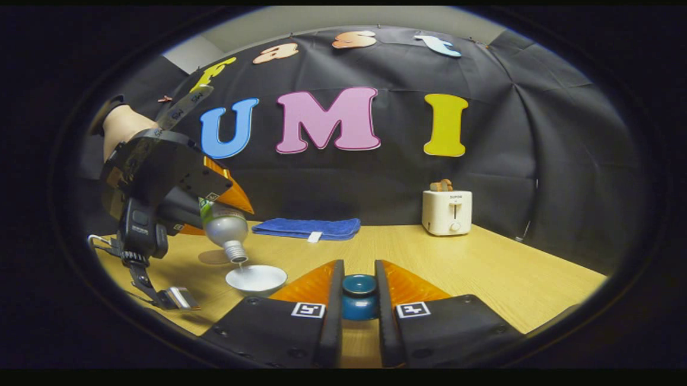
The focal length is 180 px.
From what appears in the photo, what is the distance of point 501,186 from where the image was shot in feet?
1.588

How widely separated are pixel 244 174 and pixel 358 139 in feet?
1.530

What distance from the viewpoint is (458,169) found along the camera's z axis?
54.9 cm

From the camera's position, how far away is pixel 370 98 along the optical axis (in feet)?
1.705

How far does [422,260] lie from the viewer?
30.5 centimetres

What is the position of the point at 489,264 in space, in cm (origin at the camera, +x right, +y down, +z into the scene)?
(27.5, 15.1, 22.1)

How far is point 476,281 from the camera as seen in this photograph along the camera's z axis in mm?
180

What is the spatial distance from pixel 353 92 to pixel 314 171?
1.129 ft

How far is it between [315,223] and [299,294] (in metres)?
0.549

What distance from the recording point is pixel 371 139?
22.10 inches

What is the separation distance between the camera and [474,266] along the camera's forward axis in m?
0.232

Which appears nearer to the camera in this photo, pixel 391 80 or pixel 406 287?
pixel 406 287

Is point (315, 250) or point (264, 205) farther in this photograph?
point (264, 205)

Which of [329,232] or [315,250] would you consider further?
[329,232]

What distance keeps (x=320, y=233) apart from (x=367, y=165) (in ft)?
0.952

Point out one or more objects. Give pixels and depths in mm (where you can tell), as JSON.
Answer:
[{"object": "teal teacup lid", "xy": [359, 284], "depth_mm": 101}, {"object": "wooden table", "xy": [501, 271]}, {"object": "folded blue cloth", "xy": [307, 229], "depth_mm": 548}, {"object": "bottle", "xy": [224, 226], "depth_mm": 193}, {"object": "cream toaster", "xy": [447, 211], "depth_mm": 437}]

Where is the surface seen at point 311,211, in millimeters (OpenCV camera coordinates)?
(-117, 78, 652)

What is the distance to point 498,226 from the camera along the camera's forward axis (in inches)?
19.92
